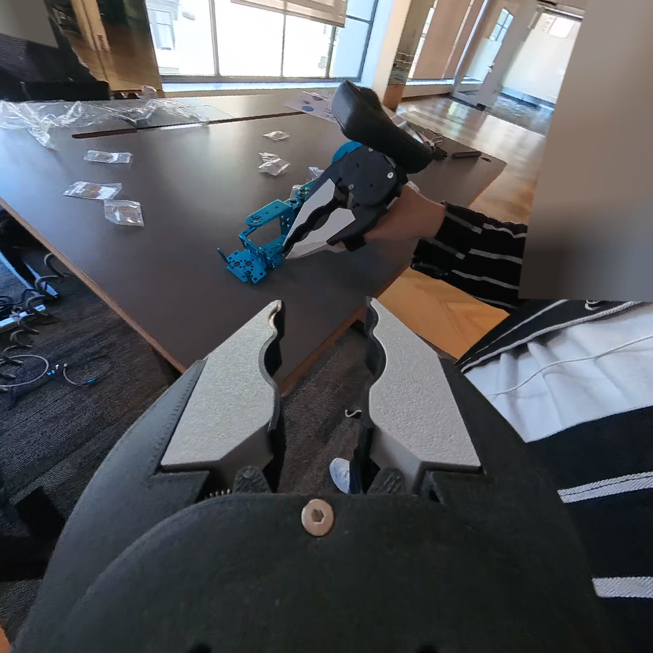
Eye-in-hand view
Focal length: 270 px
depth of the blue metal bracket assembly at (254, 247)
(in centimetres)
33 cm.

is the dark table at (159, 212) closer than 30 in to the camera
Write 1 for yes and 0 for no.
1

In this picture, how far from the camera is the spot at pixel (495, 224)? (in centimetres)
33 cm.

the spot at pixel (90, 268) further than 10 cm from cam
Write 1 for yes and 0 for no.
1

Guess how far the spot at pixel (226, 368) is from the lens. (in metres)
0.09 m.

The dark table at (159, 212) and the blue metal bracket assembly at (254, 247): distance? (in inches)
7 in.

